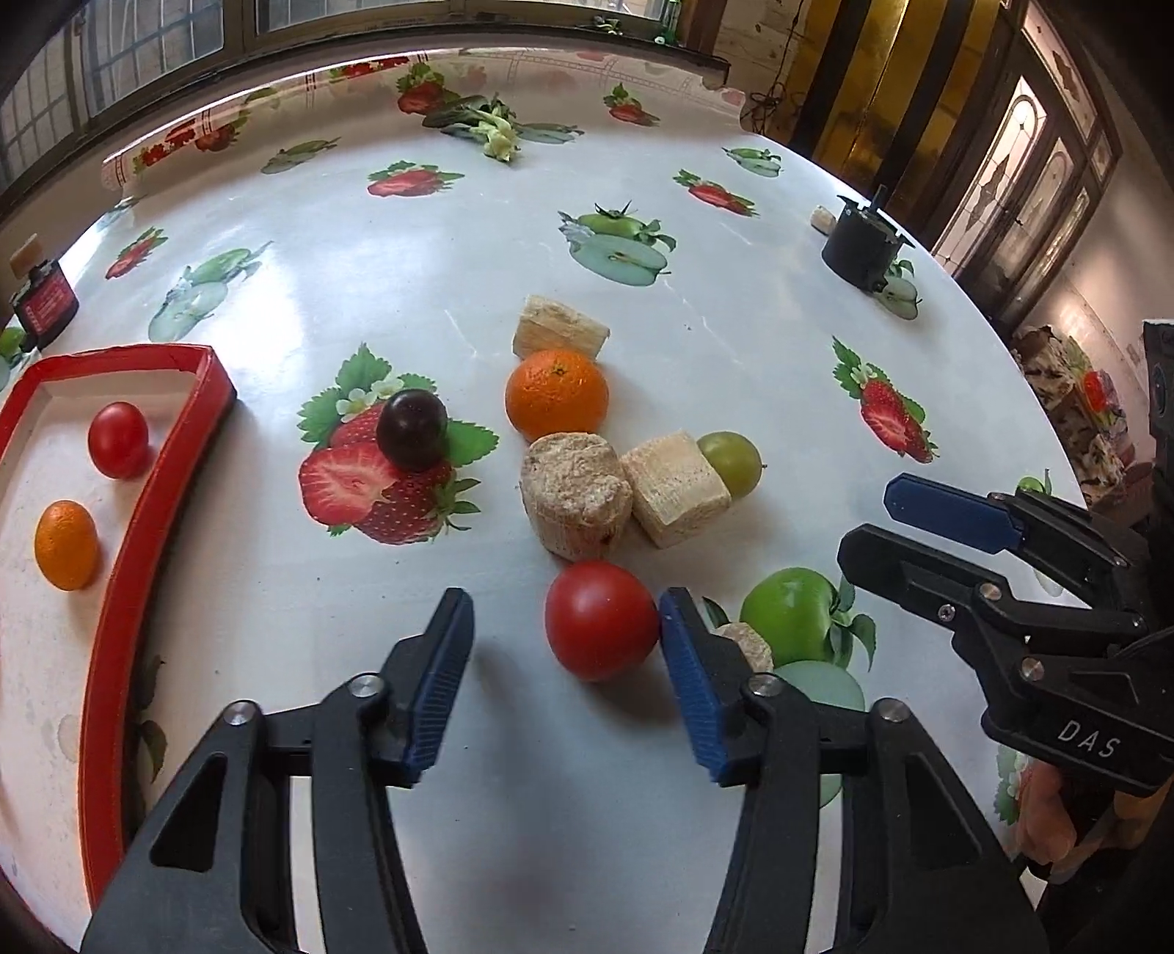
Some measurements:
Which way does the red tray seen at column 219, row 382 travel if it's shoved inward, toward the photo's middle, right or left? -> right
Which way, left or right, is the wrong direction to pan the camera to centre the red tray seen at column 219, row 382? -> right
